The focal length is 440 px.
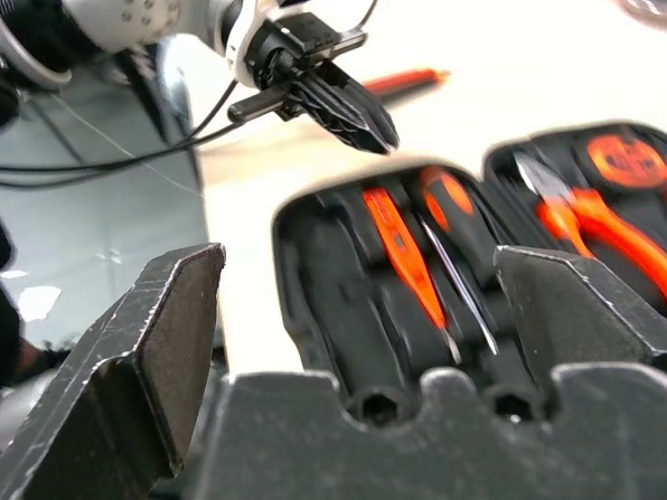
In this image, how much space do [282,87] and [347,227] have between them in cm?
10.6

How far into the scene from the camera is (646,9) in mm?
489

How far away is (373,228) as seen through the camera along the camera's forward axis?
0.278 meters

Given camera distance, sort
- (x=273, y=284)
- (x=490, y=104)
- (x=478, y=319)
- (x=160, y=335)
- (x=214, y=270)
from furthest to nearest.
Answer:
(x=490, y=104) → (x=273, y=284) → (x=478, y=319) → (x=214, y=270) → (x=160, y=335)

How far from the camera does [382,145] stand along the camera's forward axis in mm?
291

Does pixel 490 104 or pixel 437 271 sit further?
pixel 490 104

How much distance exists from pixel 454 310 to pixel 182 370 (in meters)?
0.185

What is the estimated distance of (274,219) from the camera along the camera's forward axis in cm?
27.7

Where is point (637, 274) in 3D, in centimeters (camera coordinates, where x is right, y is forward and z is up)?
(16.7, 24.3, -1.3)

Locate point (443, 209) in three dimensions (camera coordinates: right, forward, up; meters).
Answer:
(0.069, 0.277, 0.025)

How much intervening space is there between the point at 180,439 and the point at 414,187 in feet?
0.840

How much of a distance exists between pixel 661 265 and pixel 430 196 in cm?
13.2

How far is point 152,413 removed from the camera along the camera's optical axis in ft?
0.204

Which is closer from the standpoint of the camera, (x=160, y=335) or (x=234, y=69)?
(x=160, y=335)

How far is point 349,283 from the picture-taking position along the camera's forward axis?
0.271 meters

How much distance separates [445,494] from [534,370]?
5.7 cm

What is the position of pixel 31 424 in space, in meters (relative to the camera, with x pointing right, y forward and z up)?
(-0.036, 0.053, -0.021)

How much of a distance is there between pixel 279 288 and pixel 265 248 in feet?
0.196

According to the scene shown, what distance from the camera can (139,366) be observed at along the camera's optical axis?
0.058 metres

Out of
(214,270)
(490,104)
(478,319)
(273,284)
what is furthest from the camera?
(490,104)

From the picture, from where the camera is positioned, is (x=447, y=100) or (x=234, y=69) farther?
(x=447, y=100)

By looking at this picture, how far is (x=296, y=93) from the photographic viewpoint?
0.989ft

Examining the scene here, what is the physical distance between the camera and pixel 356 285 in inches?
10.60
